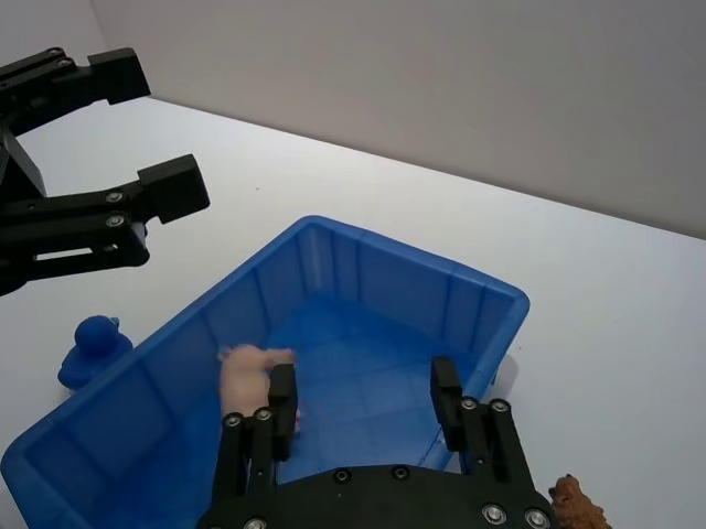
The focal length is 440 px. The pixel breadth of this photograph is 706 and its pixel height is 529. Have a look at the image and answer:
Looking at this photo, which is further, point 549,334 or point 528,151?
point 528,151

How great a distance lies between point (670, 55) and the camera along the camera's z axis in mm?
350

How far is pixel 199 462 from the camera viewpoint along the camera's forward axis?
26.4 centimetres

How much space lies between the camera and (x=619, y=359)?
314 mm

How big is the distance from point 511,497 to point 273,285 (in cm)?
24.0

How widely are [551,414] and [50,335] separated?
0.388 metres

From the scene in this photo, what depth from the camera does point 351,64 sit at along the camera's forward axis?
50.4 cm

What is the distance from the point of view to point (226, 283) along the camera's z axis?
0.286 m

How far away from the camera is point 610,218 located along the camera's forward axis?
0.432 metres

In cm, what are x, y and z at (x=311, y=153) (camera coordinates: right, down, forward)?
(-5.0, -14.4, 56.2)

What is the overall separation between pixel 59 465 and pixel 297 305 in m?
0.184

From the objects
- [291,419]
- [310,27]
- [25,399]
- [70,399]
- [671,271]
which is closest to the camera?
[291,419]

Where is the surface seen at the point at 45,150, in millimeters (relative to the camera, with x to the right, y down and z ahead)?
(-434, -164, 613)

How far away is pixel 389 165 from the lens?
52.8 cm

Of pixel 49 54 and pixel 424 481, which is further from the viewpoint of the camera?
pixel 49 54

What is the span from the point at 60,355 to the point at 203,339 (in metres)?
0.149

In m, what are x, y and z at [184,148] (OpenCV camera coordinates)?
(-0.226, -0.159, 0.589)

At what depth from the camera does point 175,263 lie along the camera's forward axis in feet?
1.370

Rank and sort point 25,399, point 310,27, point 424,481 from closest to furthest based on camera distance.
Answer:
point 424,481, point 25,399, point 310,27

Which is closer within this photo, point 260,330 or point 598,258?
point 260,330

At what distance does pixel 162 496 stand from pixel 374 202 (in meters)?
0.334

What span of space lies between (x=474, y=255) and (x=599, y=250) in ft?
0.378

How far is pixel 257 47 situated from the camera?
557 mm
